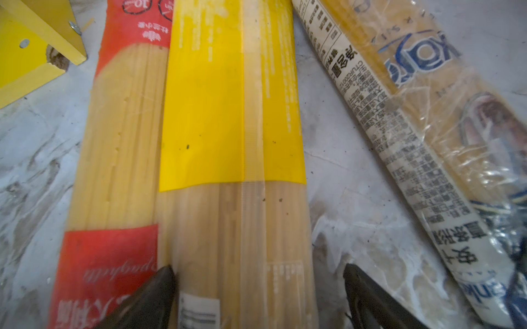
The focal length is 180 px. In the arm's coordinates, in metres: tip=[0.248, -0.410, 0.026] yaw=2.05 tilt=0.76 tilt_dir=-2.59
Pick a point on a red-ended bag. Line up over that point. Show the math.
Red-ended bag: at (114, 142)
Where the gripper would land: (258, 279)
Gap right in the image: about -0.081 m
Gap up in the image: about 0.069 m
Image right, in the arm's axes = (cos(yaw), sin(yaw)) = (cos(2.05), sin(2.05)) = (-0.461, 0.887)
Image up, in the arm's axes = (-sin(yaw), cos(yaw)) = (-0.887, -0.461)
Move = gap right * image right + gap up * image up = -0.081 * (-0.461, 0.887) + 0.069 * (-0.887, -0.461) = (-0.024, -0.104) m
Goal = tip + move = (0.248, -0.410) + (-0.024, -0.104) = (0.224, -0.514) m
Length of the move = sqrt((-0.024)^2 + (-0.104)^2) = 0.107 m
Already lined up (within 0.02 m)? 0.107 >= 0.02, so no
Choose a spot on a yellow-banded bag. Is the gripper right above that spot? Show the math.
Yellow-banded bag: at (228, 114)
Where the gripper would land: (258, 279)
Gap right in the image: about -0.013 m
Gap up in the image: about 0.078 m
Image right, in the arm's axes = (cos(yaw), sin(yaw)) = (cos(2.05), sin(2.05)) = (-0.461, 0.887)
Image up, in the arm's axes = (-sin(yaw), cos(yaw)) = (-0.887, -0.461)
Move = gap right * image right + gap up * image up = -0.013 * (-0.461, 0.887) + 0.078 * (-0.887, -0.461) = (-0.063, -0.047) m
Goal = tip + move = (0.248, -0.410) + (-0.063, -0.047) = (0.185, -0.457) m
Length of the move = sqrt((-0.063)^2 + (-0.047)^2) = 0.079 m
Lined up (within 0.02 m)? 0.079 >= 0.02, so no
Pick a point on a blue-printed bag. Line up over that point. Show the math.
Blue-printed bag: at (427, 114)
Where the gripper would land: (258, 279)
Gap right in the image: about 0.088 m
Gap up in the image: about 0.074 m
Image right, in the arm's axes = (cos(yaw), sin(yaw)) = (cos(2.05), sin(2.05)) = (-0.461, 0.887)
Image up, in the arm's axes = (-sin(yaw), cos(yaw)) = (-0.887, -0.461)
Move = gap right * image right + gap up * image up = 0.088 * (-0.461, 0.887) + 0.074 * (-0.887, -0.461) = (-0.106, 0.044) m
Goal = tip + move = (0.248, -0.410) + (-0.106, 0.044) = (0.142, -0.366) m
Length of the move = sqrt((-0.106)^2 + 0.044^2) = 0.115 m
Already lined up (within 0.02 m)? 0.115 >= 0.02, so no
